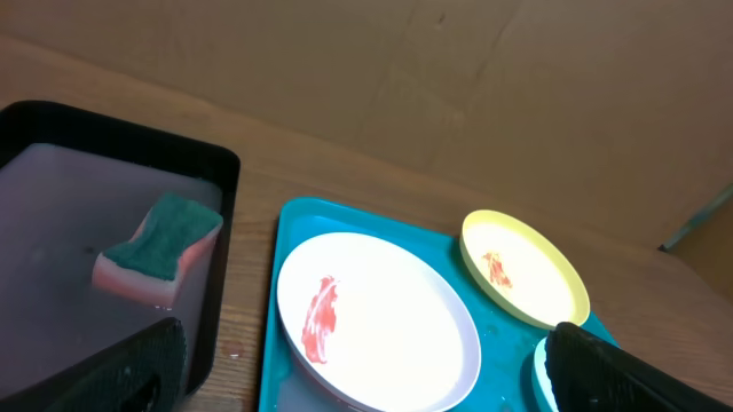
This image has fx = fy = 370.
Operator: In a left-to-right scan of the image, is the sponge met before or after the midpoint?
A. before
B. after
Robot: A. before
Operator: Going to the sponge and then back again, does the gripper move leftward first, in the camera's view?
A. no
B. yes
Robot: B. yes
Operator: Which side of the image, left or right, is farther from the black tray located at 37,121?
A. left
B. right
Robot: B. right
